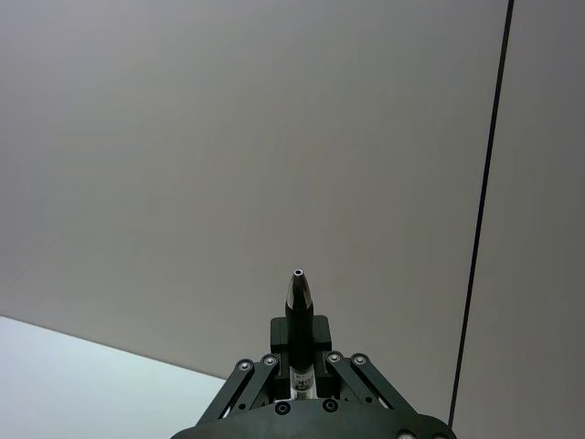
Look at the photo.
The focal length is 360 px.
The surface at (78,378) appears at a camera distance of 509 mm.
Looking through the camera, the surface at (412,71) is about 340 mm away.
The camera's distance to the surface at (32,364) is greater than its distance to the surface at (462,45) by 212 mm.
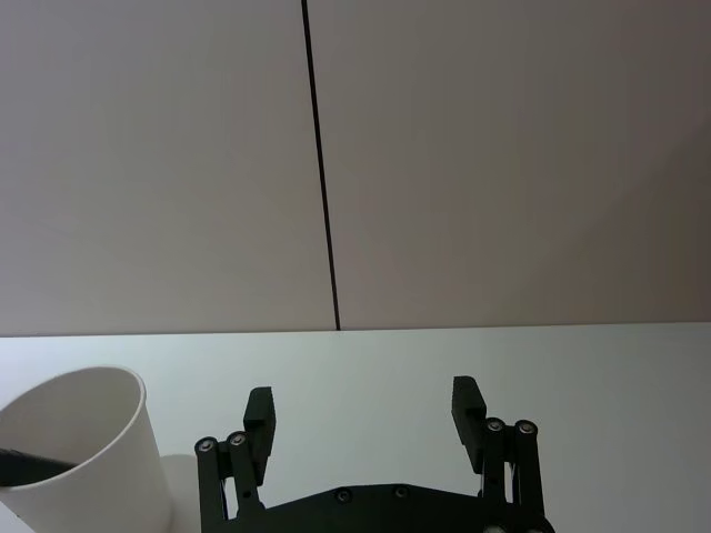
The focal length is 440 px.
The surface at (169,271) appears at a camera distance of 464 mm.
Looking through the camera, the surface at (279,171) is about 402 mm away.
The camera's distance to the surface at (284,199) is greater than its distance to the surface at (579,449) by 68 mm.
